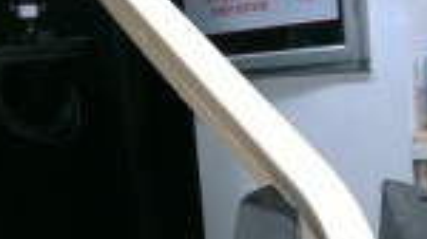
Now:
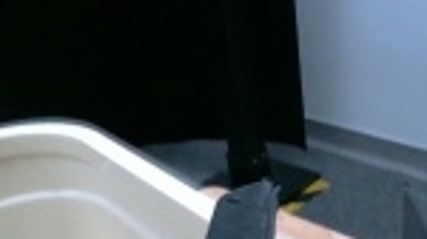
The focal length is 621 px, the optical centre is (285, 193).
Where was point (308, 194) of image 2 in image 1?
out of view
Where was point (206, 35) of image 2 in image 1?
out of view
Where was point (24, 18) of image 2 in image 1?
out of view
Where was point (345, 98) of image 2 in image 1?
out of view
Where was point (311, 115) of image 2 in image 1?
out of view
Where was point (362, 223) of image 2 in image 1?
out of view
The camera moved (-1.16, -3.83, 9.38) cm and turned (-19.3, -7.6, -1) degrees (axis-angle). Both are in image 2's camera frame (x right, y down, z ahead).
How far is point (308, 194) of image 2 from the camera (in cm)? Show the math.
Match in image 1: out of view, so can't triangulate
Depth ≈ 179.5 cm
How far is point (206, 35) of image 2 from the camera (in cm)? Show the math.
Match in image 1: out of view, so can't triangulate
Depth ≈ 173.4 cm
